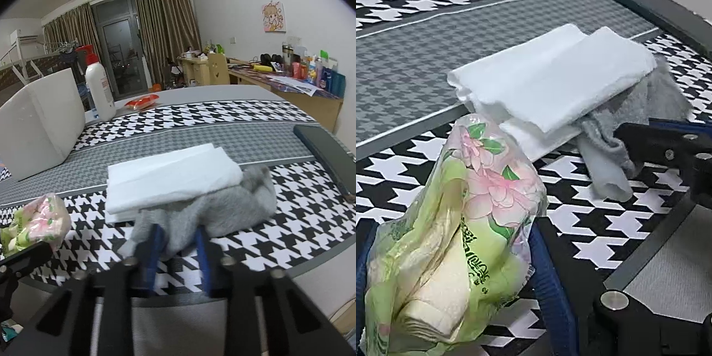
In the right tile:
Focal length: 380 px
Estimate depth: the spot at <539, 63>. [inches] 8.3 inches
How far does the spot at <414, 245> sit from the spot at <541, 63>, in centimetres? 14.6 centimetres
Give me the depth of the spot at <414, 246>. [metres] 0.097 metres
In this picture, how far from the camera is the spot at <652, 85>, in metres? 0.225 metres
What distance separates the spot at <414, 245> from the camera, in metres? 0.097 metres
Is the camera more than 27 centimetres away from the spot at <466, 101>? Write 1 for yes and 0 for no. 0
